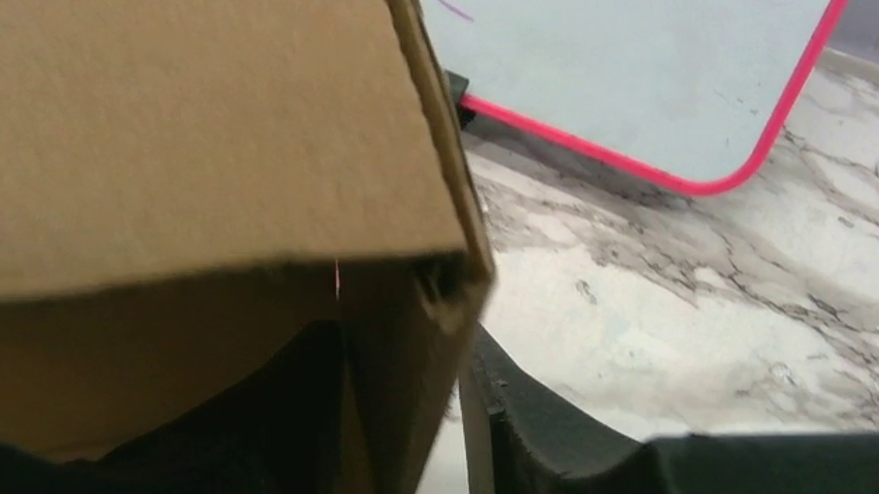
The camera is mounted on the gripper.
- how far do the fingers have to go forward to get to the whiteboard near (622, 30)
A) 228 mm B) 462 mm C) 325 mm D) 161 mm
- D
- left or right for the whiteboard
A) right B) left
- A
